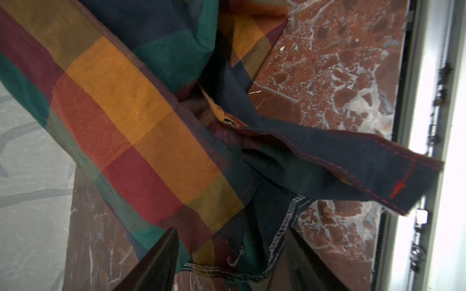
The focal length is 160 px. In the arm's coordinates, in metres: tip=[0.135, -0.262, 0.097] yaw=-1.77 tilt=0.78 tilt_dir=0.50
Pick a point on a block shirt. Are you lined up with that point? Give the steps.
Block shirt: pixel (125, 100)
Where the gripper would land if lowered straight down: (276, 205)
Error right in the image ≈ -0.055 m
Error up in the image ≈ 0.078 m
Image right, in the arm's axes = (cos(yaw), sin(yaw)) = (cos(-1.77), sin(-1.77)) = (-0.198, -0.980)
Image up, in the arm's axes = (-sin(yaw), cos(yaw)) = (0.980, -0.198)
Move = error right * image right + error up * image up = -0.055 * (-0.198, -0.980) + 0.078 * (0.980, -0.198) = (0.087, 0.038) m
Target = tip + move = (0.135, -0.262) + (0.087, 0.038) = (0.222, -0.224) m
Length of the move = sqrt(0.087^2 + 0.038^2) = 0.095 m
Lined up (within 0.02 m)? 0.095 >= 0.02, so no
